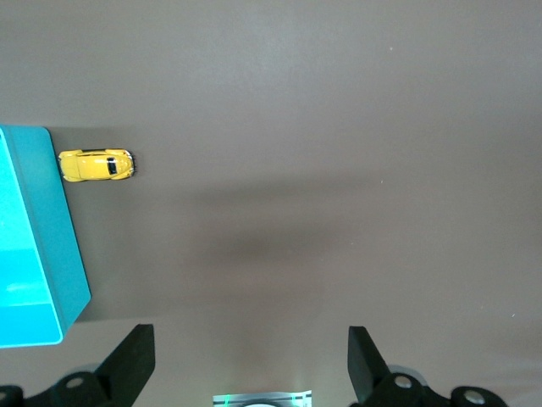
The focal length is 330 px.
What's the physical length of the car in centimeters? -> approximately 11.1 centimeters
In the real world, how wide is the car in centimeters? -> approximately 4.4 centimeters
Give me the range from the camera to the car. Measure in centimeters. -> approximately 49.0 centimeters
